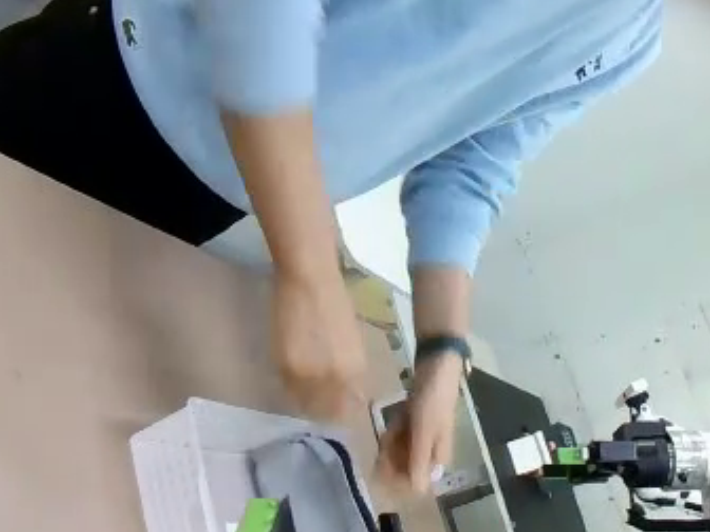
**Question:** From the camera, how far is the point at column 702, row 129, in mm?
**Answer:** 2982 mm

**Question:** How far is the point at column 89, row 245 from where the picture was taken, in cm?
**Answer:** 65.3 cm

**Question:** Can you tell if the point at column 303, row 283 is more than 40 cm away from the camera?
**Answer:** yes

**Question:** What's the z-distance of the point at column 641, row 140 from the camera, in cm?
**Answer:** 299.9 cm

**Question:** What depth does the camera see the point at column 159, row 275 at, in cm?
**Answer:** 73.2 cm

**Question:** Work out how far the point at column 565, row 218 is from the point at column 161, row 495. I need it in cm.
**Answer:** 304.4 cm

